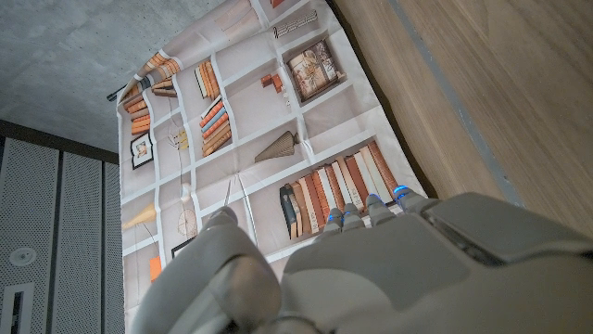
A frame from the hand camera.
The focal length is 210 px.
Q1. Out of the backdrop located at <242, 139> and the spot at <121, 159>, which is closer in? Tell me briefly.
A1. The backdrop located at <242, 139> is closer to the camera.

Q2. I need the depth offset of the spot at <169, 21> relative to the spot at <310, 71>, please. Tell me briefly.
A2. Depth difference is 22.6 cm.

